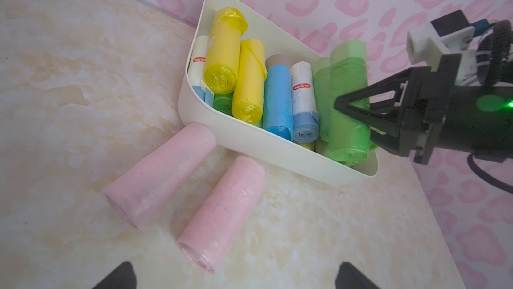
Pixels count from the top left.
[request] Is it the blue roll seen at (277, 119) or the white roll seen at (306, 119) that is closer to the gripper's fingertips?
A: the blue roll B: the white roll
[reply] A
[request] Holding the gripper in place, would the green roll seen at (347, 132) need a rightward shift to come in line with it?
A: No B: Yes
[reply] A
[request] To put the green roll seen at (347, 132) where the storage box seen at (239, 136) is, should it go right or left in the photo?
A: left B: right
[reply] A
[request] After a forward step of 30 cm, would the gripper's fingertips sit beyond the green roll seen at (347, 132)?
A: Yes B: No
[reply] A
